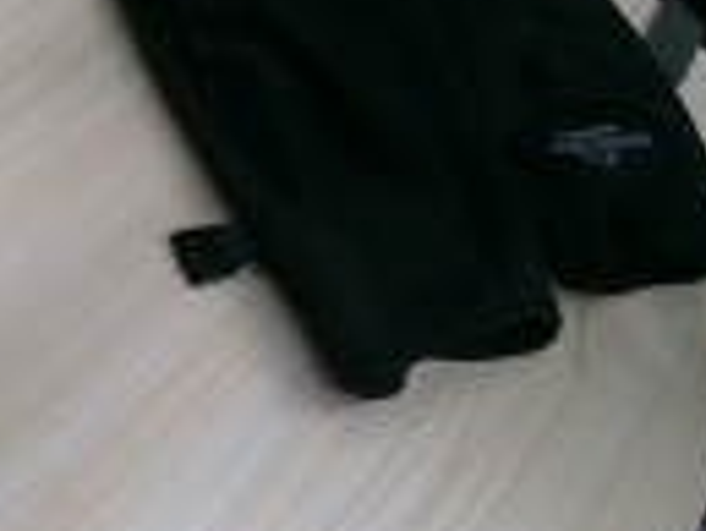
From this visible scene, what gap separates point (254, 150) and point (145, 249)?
3.8cm

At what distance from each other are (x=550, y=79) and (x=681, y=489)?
0.410 ft

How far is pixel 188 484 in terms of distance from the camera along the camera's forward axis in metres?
0.239

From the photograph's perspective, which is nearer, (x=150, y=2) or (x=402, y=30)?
(x=150, y=2)

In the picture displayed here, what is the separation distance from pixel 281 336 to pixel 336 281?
1.8 cm

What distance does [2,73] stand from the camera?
0.858ft

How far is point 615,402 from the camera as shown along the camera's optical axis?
13.16 inches

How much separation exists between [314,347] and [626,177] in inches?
5.07

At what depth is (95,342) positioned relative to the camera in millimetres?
242

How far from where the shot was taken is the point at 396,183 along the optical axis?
0.301 m

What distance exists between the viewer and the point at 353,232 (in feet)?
0.922

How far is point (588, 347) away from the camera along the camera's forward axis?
1.113ft

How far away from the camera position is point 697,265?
37.2 cm

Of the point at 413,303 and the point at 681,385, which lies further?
the point at 681,385

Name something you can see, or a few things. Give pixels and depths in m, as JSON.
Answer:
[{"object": "black gloves", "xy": [385, 24], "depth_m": 0.328}]

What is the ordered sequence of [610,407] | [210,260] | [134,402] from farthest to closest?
[610,407] > [210,260] > [134,402]

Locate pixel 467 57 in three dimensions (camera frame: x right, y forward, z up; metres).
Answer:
(0.032, 0.350, 0.059)

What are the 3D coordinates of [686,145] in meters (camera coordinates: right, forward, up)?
(0.102, 0.386, 0.037)
